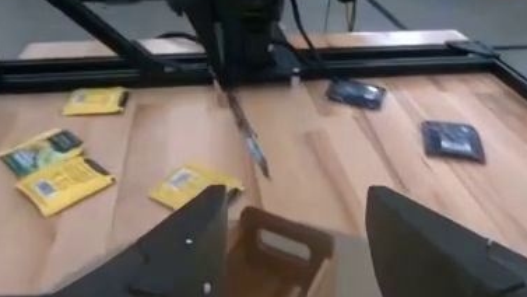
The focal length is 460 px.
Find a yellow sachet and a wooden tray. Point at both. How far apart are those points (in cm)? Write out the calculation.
Yellow sachet: pixel (71, 180), depth: about 44.6 cm
Wooden tray: pixel (280, 280), depth: about 34.0 cm
Gap in the image plane: about 21.0 cm
Depth gap = 44.6 - 34.0 = 10.6 cm
Straight-line distance = sqrt(gap in the image plane^2 + depth gap^2) = sqrt(21.0^2 + 10.6^2) = 23.5 cm
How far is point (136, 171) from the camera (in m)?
0.468
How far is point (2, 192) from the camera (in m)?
0.438
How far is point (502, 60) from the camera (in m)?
0.683
